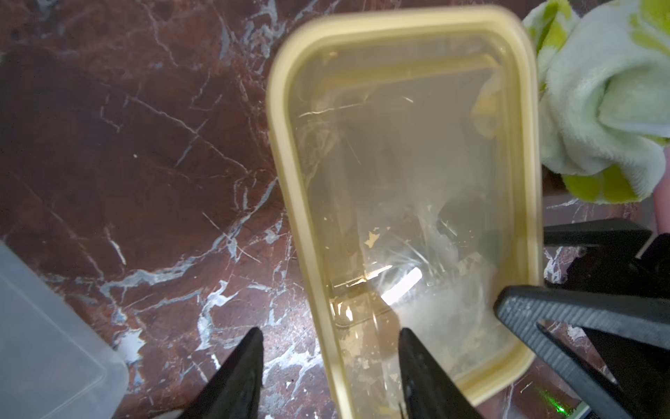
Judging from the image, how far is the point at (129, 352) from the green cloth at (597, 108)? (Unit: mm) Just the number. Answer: 311
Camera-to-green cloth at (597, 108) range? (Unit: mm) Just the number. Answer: 146
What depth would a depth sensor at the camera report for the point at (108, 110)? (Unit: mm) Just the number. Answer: 117
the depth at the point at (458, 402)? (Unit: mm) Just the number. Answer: 60
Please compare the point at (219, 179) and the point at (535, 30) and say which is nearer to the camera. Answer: point at (219, 179)
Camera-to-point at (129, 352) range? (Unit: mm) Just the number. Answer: 132
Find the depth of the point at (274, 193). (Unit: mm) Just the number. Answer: 145
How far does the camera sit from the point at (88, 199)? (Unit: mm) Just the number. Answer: 118
